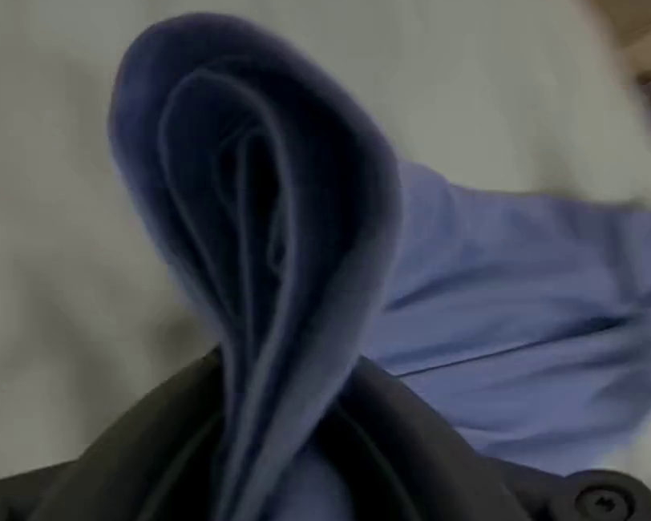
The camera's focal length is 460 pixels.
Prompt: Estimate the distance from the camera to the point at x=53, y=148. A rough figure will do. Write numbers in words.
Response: eleven centimetres

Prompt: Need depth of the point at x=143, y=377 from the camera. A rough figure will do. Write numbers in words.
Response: twelve centimetres

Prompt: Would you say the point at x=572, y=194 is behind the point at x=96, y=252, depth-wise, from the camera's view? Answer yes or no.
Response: yes

